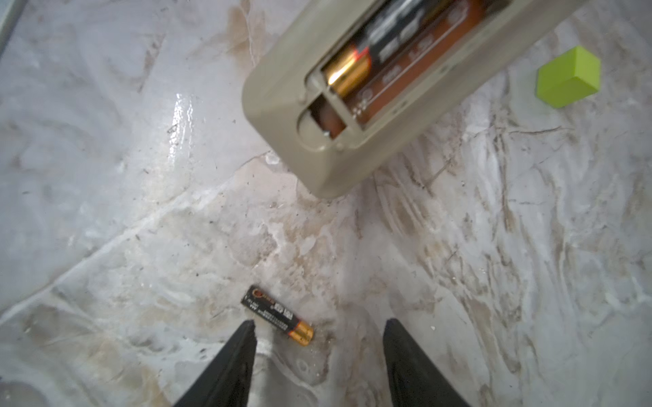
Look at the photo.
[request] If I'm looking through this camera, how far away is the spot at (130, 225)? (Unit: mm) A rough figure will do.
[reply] 117
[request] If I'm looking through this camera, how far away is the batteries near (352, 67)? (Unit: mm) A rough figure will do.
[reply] 65
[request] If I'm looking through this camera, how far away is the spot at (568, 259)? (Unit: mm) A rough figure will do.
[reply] 203
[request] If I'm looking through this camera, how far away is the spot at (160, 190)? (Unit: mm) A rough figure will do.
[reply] 123
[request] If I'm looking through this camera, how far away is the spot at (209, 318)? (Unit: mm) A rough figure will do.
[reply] 122
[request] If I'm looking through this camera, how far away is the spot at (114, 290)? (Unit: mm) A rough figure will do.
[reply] 112
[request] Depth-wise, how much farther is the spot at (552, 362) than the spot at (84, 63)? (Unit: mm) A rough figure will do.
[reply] 63
